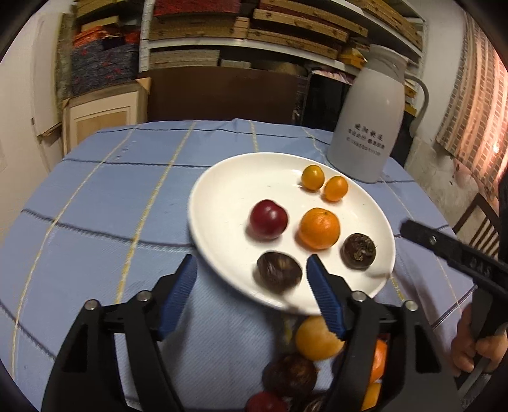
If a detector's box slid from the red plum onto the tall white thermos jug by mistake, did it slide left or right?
right
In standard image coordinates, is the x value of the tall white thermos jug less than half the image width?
no
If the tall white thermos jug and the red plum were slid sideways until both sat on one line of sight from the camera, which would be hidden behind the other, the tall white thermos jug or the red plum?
the tall white thermos jug
